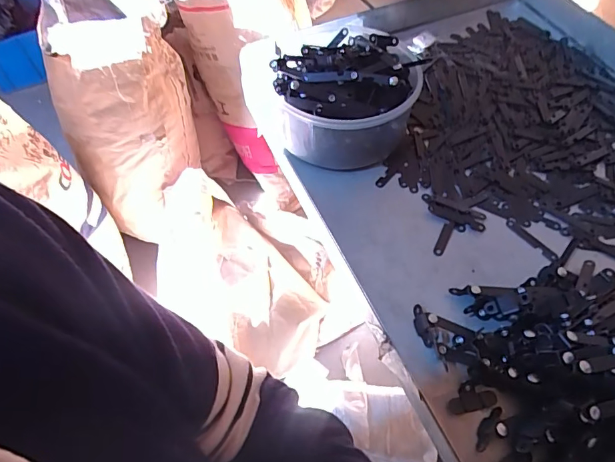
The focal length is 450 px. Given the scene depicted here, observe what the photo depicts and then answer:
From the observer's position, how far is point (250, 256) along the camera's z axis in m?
1.116

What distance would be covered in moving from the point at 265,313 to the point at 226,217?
288 mm

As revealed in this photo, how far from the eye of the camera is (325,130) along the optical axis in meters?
0.402

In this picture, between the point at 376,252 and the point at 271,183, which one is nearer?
the point at 376,252

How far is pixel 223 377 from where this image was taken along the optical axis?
0.292 m

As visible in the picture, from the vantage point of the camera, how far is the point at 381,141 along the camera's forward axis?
0.441 metres

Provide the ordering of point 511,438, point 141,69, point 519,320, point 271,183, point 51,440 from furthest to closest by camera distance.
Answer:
point 271,183 > point 141,69 > point 519,320 > point 511,438 > point 51,440

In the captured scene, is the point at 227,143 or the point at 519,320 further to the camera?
the point at 227,143

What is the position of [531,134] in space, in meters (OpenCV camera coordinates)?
(0.233, -0.100, 0.466)

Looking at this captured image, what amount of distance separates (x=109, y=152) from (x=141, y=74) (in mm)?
224

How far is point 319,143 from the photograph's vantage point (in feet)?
1.380

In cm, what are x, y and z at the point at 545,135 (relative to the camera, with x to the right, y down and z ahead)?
(24.7, -9.9, 46.6)

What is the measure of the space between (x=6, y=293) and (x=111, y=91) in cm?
96.0

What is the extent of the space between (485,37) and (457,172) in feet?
0.779

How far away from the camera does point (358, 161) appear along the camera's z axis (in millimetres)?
445

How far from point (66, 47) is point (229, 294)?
2.298ft

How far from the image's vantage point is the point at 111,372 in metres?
0.195

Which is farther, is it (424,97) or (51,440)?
(424,97)

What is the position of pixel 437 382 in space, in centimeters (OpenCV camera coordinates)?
(9.7, 11.3, 33.5)

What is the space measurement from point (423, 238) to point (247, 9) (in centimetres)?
97.3

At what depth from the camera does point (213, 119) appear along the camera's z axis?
149.7cm

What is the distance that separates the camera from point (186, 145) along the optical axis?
1246mm

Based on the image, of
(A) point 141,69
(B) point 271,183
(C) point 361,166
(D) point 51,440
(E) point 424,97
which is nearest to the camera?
(D) point 51,440
